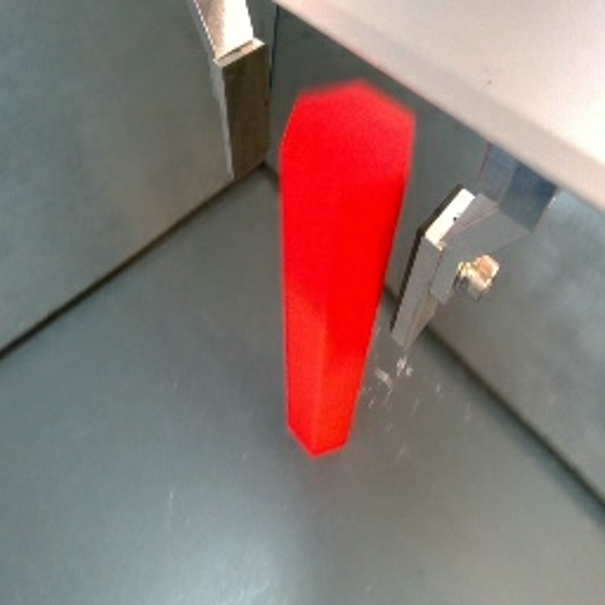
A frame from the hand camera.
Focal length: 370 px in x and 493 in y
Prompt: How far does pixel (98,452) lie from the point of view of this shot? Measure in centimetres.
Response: 21.6 centimetres

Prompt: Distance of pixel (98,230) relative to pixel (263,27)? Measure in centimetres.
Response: 18.8 centimetres

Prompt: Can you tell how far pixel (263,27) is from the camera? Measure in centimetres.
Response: 31.6 centimetres

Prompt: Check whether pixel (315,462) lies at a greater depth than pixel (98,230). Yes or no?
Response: No

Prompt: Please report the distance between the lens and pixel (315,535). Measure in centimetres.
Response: 19.7 centimetres

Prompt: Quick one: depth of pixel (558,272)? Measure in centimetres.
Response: 21.0 centimetres

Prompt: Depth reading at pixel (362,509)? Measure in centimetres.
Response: 20.3 centimetres

